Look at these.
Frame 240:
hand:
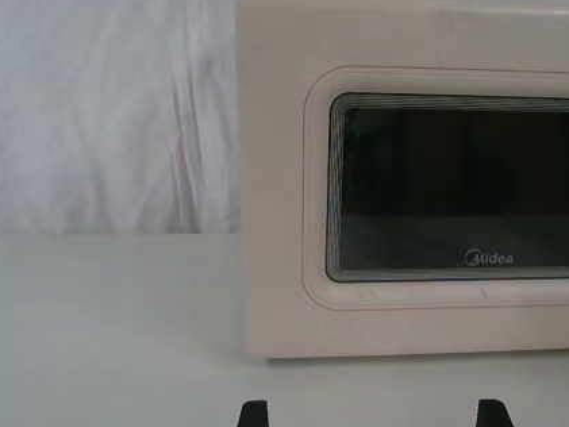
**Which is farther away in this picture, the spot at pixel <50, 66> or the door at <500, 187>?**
The spot at pixel <50, 66>

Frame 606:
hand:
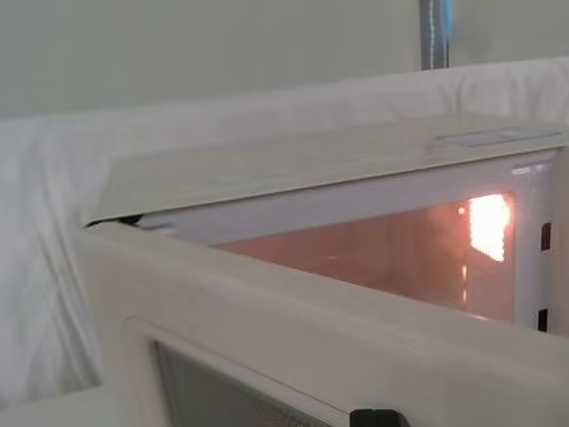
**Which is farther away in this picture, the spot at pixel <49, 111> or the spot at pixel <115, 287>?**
The spot at pixel <49, 111>

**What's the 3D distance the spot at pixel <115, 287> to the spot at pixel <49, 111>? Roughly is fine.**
Approx. 660 millimetres

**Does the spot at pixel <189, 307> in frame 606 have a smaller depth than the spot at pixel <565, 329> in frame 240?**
Yes

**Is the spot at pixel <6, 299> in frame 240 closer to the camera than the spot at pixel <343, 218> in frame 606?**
No

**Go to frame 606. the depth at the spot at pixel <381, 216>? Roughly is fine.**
Approx. 378 millimetres

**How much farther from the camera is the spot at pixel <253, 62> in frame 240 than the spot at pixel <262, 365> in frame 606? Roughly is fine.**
95 millimetres

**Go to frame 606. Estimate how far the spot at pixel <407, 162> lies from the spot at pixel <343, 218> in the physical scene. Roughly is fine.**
Approx. 77 millimetres

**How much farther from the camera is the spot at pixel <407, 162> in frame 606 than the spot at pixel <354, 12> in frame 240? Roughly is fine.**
97 millimetres

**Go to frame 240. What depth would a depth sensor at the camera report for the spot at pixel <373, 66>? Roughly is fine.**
Approx. 307 millimetres

